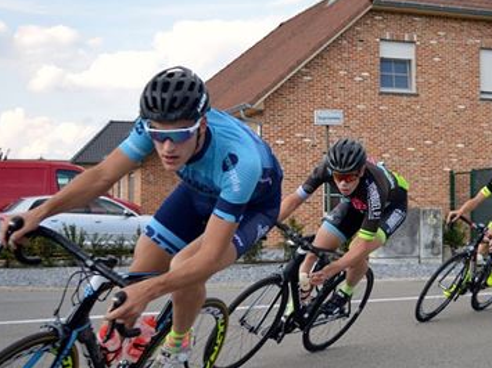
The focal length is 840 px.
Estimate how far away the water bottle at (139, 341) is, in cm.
450.4
